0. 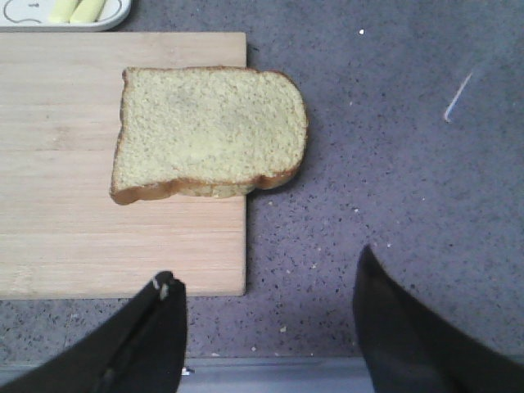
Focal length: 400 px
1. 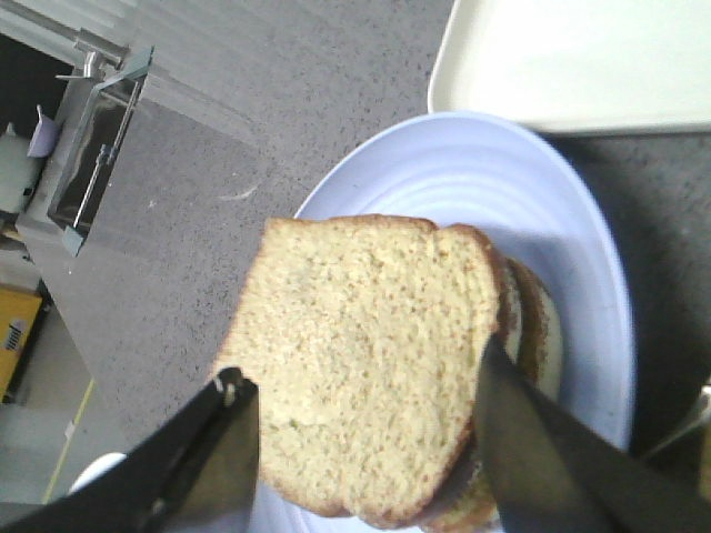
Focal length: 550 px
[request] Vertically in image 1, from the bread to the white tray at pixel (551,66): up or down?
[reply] up
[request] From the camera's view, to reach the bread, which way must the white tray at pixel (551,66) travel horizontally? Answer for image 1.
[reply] left
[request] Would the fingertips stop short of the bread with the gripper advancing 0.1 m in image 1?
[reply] no
